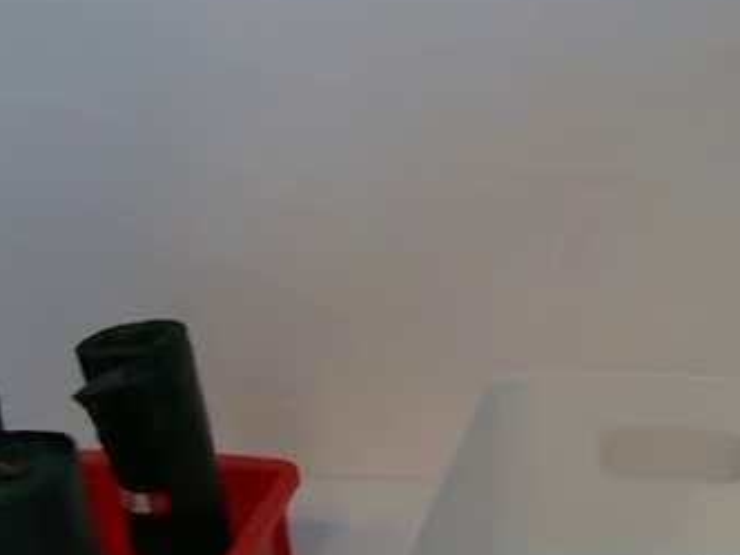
Q1. how far away is the spot at <594, 190> from the camera in this shot
A1. 46.6 cm

Q2. Pick the farther one: the spot at <41, 183> or the spot at <618, 32>.
A2. The spot at <41, 183>

Q3. So how far away from us is the spot at <59, 308> in this picture?
A3. 58.5 cm

Q4. Can you tell me which is farther away, the spot at <413, 433> or the spot at <14, 513>?
A4. The spot at <413, 433>

Q5. Tell me the distance between the camera and the spot at <197, 344>.
A5. 56.7 cm

